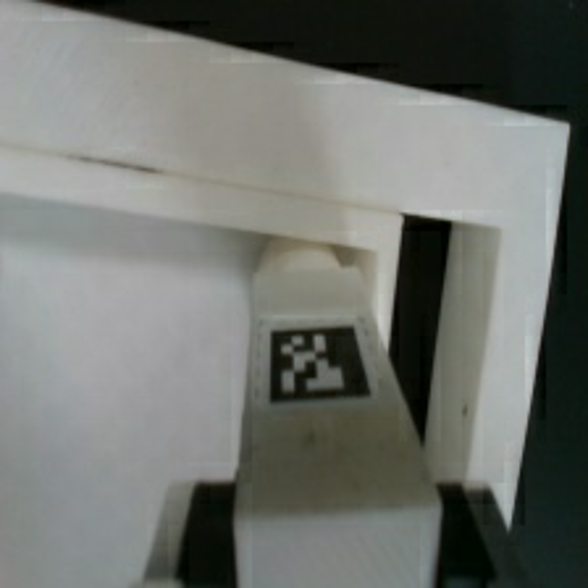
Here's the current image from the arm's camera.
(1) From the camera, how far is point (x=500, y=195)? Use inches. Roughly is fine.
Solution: 5 in
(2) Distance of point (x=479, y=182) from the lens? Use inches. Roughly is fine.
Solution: 5 in
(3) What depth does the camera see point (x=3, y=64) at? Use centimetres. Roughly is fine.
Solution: 11 cm
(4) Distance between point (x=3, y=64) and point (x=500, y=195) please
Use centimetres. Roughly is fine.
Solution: 14 cm
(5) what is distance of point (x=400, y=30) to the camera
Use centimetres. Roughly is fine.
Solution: 15 cm
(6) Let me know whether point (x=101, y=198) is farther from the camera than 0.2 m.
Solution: No
